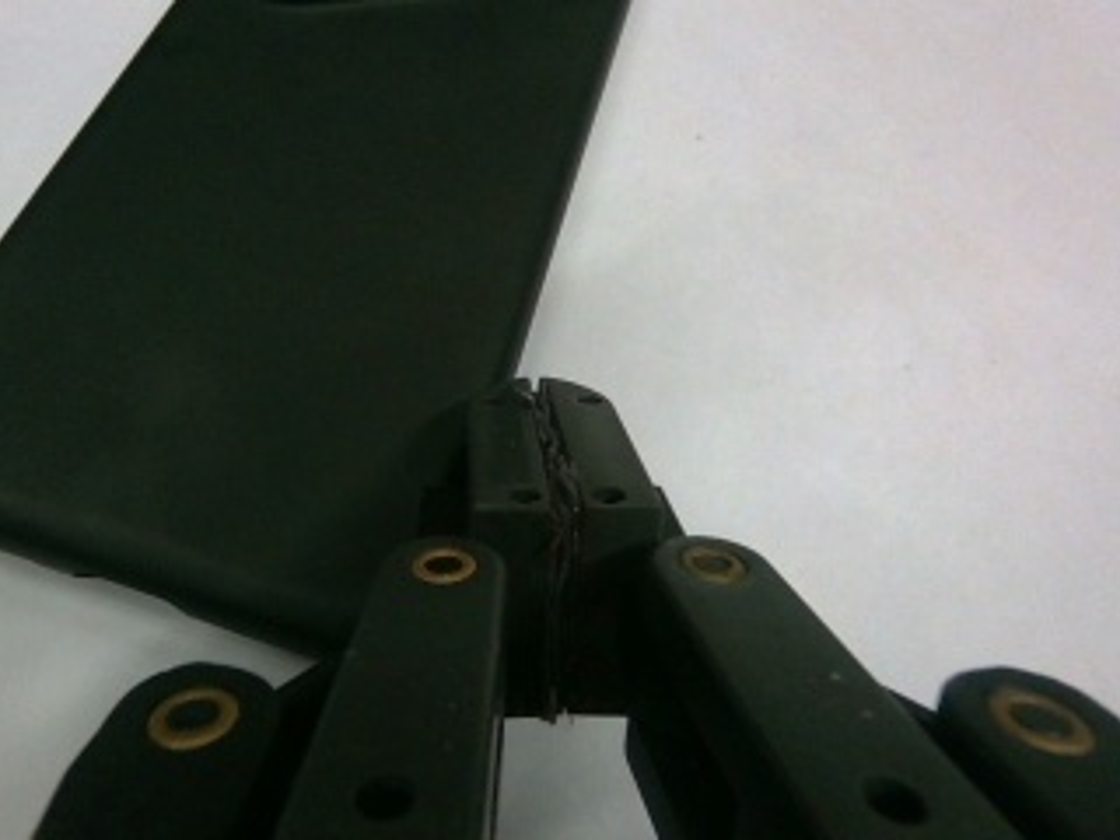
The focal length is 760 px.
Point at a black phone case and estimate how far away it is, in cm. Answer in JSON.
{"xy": [169, 418], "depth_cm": 10.2}
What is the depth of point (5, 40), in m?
0.139
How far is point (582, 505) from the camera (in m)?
0.074
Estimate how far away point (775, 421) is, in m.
0.121
